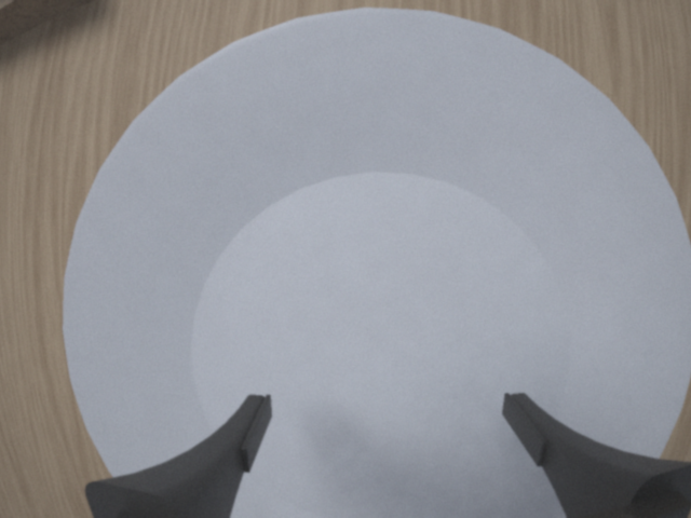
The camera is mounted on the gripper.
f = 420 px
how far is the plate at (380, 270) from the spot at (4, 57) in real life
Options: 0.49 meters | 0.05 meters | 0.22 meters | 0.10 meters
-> 0.22 meters
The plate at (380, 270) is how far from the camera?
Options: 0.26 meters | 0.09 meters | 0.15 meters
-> 0.15 meters
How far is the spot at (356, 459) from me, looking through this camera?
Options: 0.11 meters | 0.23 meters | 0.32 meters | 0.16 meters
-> 0.16 meters
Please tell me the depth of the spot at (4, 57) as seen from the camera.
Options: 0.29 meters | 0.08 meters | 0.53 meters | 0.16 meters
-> 0.16 meters
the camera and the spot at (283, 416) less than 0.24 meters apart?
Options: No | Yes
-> Yes
